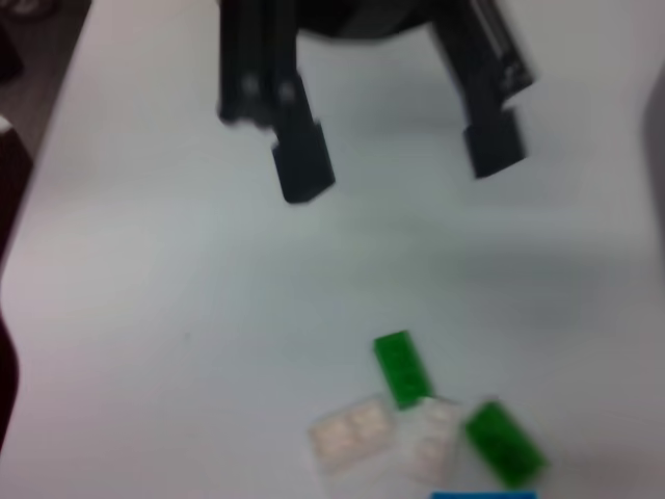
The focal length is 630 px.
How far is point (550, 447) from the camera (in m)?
0.260
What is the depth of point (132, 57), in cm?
39.0
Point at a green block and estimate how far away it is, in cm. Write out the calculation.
Location: (396, 352)
Opposite edges: (388, 334), (417, 403)
Span in the image = sqrt((417 - 388)**2 + (403 - 334)**2) = 75 px
True span ~ 3.3 cm
Distance = focal length * true span / span in the image = 630 * 3.3 / 75 = 27.7 cm
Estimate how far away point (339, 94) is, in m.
0.371
